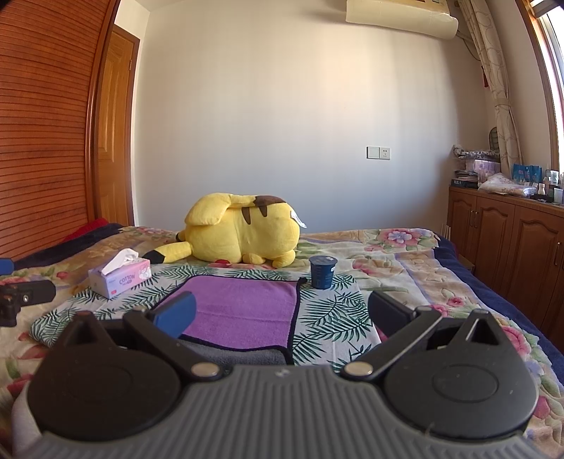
**Question:** How far into the scene is the surface at [146, 44], counting from the camera?
**Answer:** About 1.64 m.

**Question:** Where along the depth axis is the surface at [322, 37], counting from the camera?
**Answer:** About 1.52 m.

**Question:** Measure how far the surface at [146, 44] and the surface at [217, 164] are from each other.
**Answer:** About 1.39 m.

